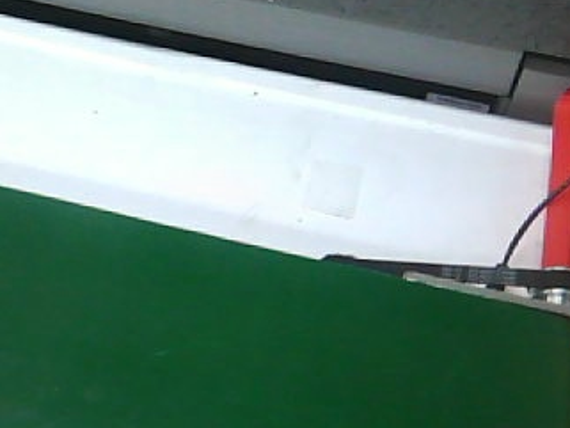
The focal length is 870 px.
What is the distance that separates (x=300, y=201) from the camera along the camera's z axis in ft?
1.642

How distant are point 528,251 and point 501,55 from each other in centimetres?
12.4

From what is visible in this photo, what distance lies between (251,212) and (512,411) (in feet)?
0.651

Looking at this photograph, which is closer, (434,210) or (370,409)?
(370,409)

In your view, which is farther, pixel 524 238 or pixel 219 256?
pixel 524 238

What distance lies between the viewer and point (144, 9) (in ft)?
1.858

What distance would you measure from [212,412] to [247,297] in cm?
5.5

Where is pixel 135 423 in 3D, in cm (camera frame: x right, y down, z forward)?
(-5.7, 8.0, 32.7)

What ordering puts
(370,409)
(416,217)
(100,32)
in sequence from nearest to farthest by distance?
(370,409)
(416,217)
(100,32)

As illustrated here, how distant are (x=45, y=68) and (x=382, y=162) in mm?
222

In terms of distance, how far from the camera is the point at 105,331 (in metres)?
0.353

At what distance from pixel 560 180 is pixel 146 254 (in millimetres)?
234

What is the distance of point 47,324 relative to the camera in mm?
352

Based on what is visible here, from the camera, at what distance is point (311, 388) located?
343 mm

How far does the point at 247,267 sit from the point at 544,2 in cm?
22.8

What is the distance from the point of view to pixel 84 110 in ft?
1.758

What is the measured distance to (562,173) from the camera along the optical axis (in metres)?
0.485

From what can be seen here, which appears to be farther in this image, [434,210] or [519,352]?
[434,210]

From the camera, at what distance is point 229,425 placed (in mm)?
330

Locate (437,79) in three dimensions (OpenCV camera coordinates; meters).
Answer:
(0.094, -0.083, 0.560)

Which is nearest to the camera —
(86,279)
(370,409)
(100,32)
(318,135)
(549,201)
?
(370,409)

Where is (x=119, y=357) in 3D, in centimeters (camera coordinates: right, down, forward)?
(-6.6, 5.8, 34.5)

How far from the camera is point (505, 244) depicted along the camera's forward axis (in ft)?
1.614
